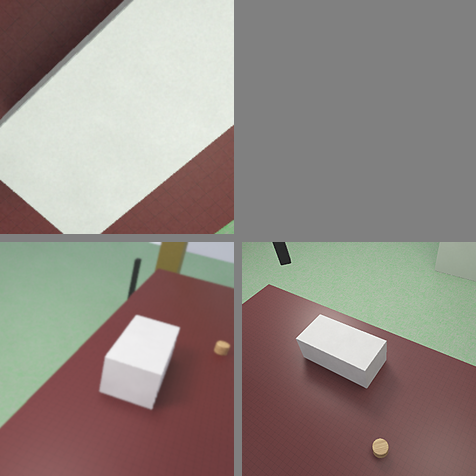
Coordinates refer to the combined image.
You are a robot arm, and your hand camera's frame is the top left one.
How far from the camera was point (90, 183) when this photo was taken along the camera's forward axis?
1.328 ft

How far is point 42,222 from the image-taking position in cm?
52.3

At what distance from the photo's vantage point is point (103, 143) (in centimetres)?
39.1

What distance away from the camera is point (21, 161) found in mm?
405

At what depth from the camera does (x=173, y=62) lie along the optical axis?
363 mm

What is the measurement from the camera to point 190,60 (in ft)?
1.185

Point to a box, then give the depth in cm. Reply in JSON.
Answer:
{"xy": [142, 94], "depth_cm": 37.4}

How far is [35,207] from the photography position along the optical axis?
1.371 ft
